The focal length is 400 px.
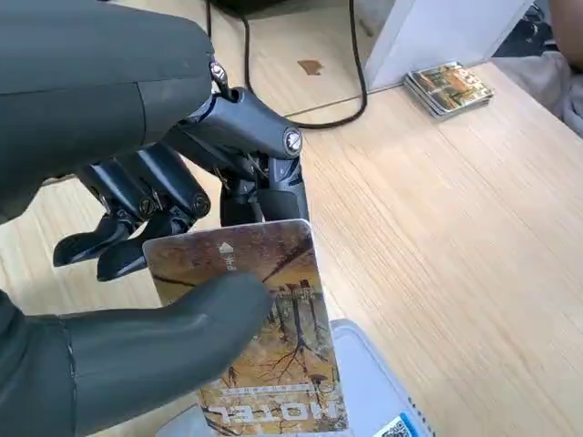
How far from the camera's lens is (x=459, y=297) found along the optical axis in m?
0.247

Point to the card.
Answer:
(264, 336)

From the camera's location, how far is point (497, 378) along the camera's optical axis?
22.2cm

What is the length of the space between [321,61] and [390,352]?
259 millimetres

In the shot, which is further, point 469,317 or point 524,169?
point 524,169

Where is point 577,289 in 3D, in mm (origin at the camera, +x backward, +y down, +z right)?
(-272, 46, 187)

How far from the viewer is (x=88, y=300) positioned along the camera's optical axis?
201mm

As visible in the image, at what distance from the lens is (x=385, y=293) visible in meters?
0.238

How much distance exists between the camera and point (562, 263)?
282mm

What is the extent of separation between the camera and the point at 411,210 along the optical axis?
280mm

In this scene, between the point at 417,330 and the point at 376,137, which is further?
the point at 376,137

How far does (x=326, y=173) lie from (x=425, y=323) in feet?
0.386

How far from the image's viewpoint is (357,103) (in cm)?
33.6

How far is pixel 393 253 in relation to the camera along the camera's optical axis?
0.255m

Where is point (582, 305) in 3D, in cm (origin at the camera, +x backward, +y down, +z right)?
(-26.5, 5.6, 18.5)

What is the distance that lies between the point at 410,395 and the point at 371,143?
0.182 metres

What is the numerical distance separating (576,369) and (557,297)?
4.6cm
